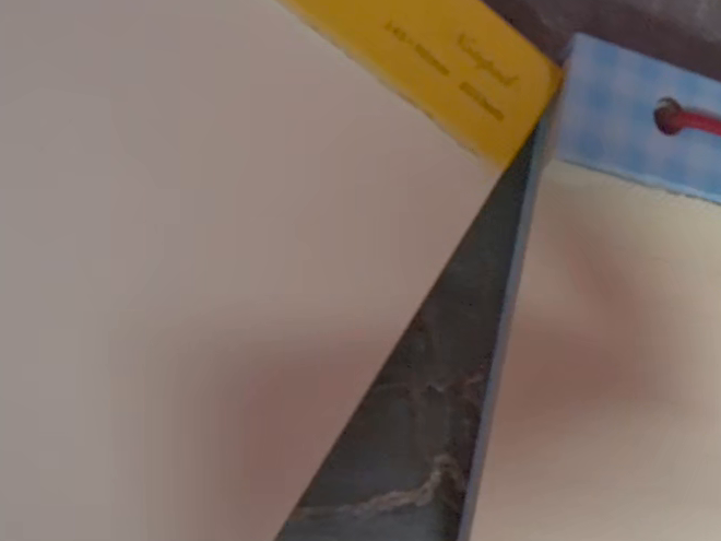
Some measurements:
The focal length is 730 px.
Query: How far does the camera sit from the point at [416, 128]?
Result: Roughly 12.1cm from the viewpoint.
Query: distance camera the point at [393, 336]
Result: The depth is 12.1cm.
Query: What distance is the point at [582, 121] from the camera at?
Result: Around 11.6cm.
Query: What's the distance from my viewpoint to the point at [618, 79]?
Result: Maybe 11.7cm.
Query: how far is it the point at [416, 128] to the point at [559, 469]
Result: They're about 5.9cm apart.
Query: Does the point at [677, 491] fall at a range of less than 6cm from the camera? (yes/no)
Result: No.
